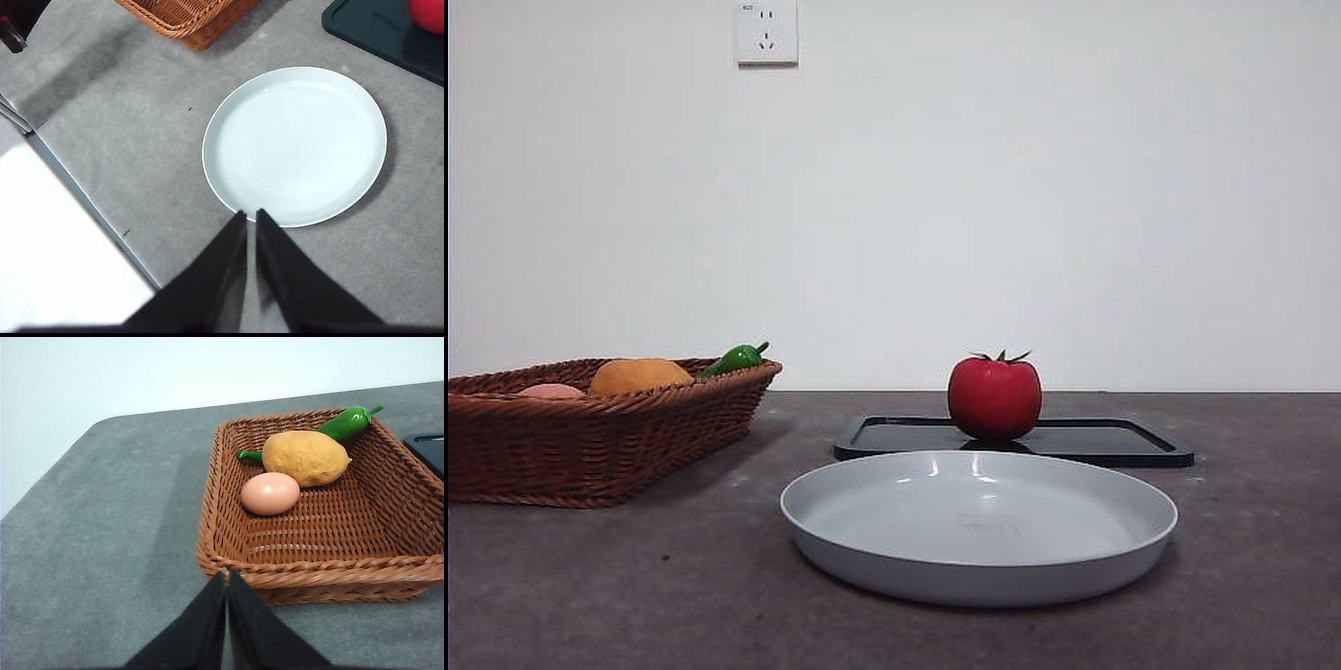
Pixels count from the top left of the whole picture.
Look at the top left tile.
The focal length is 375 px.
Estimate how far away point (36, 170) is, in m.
0.467
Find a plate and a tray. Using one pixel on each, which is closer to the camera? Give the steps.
Plate: at (294, 145), depth: about 38.9 cm
Tray: at (377, 15), depth: about 45.3 cm
Compare the depths: 38.9 < 45.3
Answer: plate
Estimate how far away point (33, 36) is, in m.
0.630
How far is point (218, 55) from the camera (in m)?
0.494
